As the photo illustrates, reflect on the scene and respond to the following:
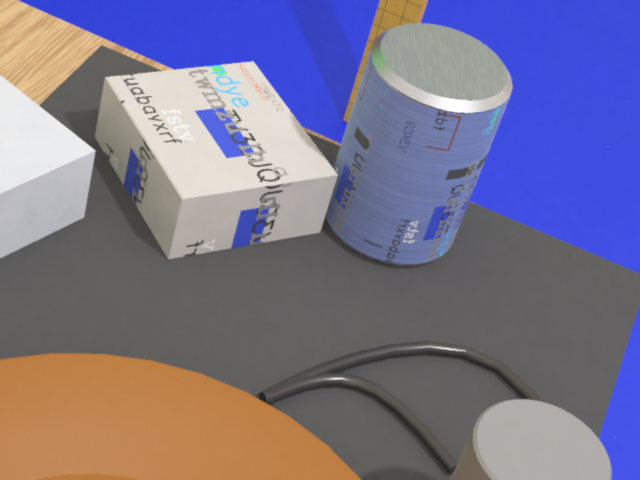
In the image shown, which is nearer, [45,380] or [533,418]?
[533,418]

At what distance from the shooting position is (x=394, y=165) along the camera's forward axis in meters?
0.73

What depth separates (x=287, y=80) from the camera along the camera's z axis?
2254 mm

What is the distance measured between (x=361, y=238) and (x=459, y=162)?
0.07 meters

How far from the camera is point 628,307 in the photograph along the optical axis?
0.79m

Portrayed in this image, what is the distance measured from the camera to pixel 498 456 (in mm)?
571

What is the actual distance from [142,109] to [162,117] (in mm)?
11

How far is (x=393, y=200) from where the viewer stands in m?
0.74

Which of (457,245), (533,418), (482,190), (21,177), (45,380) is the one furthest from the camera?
(482,190)

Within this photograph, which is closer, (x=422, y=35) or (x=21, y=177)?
(x=21, y=177)

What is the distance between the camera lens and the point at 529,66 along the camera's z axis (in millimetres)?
2454

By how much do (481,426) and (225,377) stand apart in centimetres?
15.0

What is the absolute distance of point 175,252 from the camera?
2.408ft

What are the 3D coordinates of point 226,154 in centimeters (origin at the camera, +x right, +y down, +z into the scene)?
(-4.8, -4.4, 74.3)

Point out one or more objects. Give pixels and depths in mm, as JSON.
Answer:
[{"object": "box", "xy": [213, 158], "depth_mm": 738}]

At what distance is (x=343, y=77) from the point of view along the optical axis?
2297 millimetres

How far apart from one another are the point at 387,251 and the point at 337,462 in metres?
0.16

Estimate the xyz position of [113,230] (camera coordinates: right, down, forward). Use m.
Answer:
(-0.105, -0.005, 0.743)
